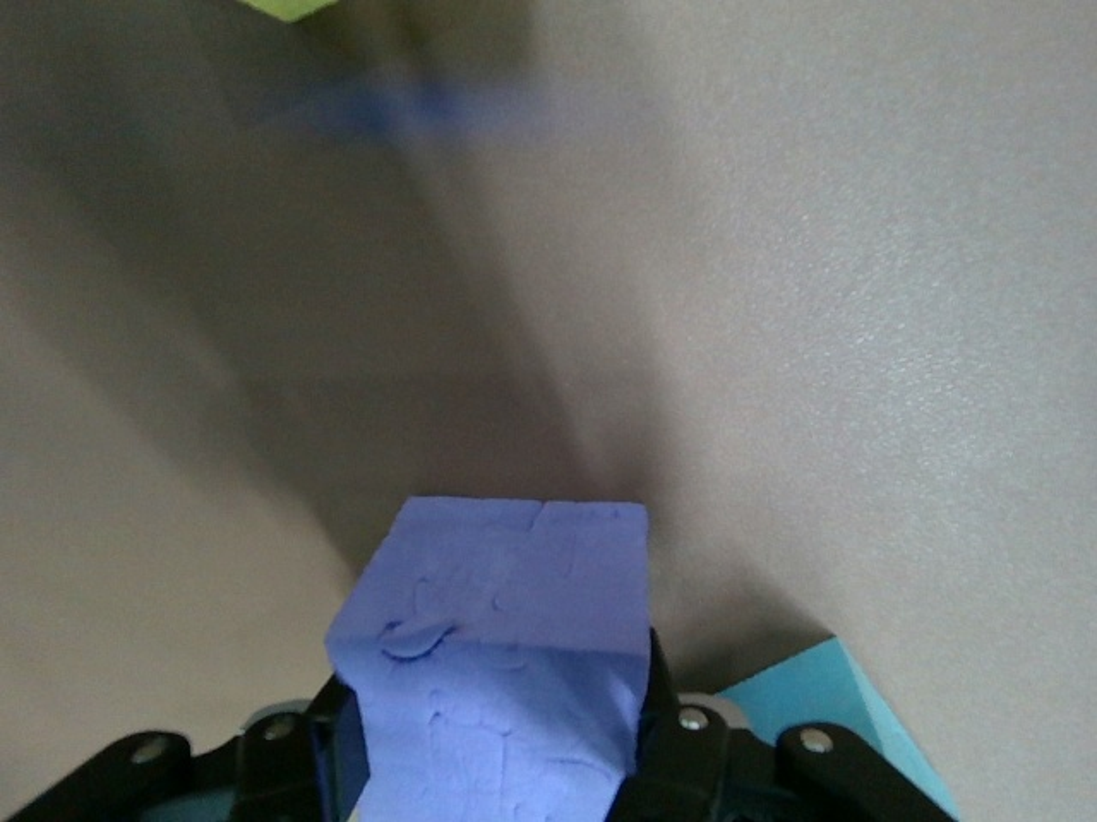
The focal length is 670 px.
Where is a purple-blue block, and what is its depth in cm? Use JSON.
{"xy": [489, 634], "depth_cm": 11.6}
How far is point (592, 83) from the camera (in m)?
0.136
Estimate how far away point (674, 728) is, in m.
0.111
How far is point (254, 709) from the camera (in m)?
0.202
